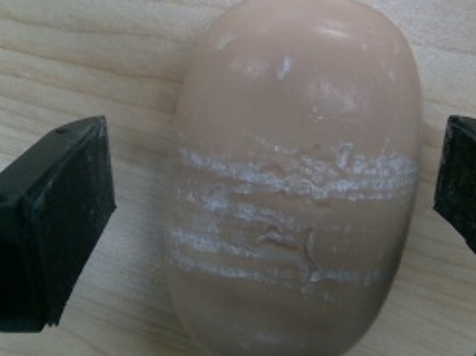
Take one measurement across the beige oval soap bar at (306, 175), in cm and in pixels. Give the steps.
Real size ≈ 5.0 cm
Opposite edges: (173, 166), (415, 184)
Size in pixels = sqrt((415 - 173)^2 + (184 - 166)^2) = 243 px
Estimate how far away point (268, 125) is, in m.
0.078
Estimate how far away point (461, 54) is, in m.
0.110
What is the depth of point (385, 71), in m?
0.080
